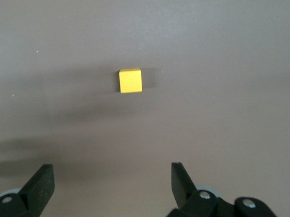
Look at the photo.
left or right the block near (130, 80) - right
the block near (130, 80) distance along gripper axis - 311 millimetres
